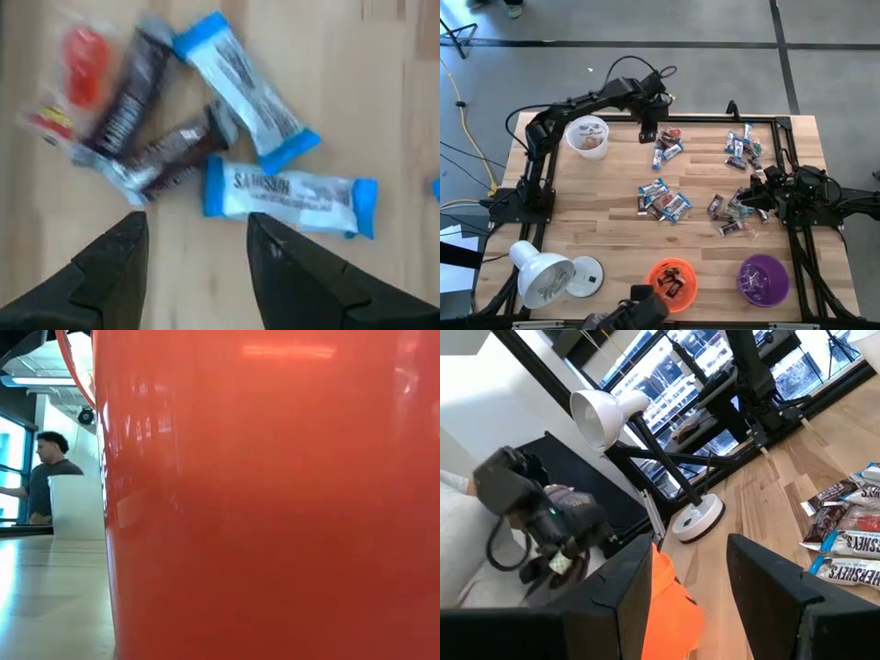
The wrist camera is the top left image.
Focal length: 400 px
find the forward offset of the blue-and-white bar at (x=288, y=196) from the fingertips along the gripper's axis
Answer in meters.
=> 0.090 meters
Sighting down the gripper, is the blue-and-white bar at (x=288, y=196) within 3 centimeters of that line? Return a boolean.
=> false
